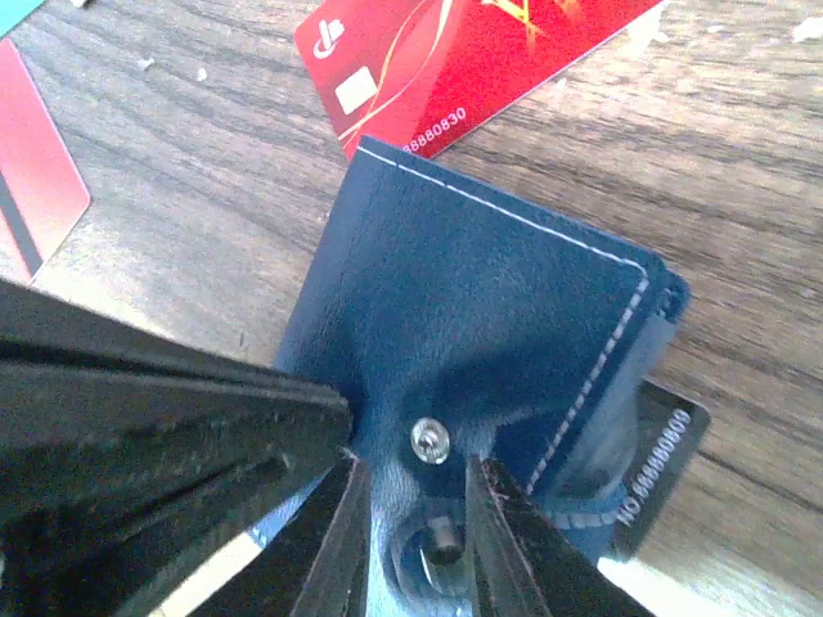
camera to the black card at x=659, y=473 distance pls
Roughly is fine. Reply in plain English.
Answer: Roughly 10 cm.
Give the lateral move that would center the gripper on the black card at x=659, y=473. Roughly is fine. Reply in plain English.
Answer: From here, 5 cm right.
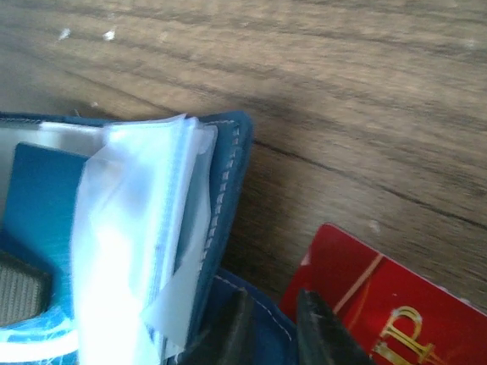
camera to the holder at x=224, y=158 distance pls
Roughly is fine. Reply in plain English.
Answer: Roughly 9 cm.
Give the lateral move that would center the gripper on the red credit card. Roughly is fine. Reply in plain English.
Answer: From here, 3 cm right.
